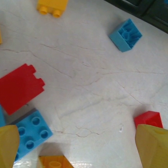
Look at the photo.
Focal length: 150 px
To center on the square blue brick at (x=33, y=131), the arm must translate left.
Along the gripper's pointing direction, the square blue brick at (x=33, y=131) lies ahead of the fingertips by 1.7 inches.
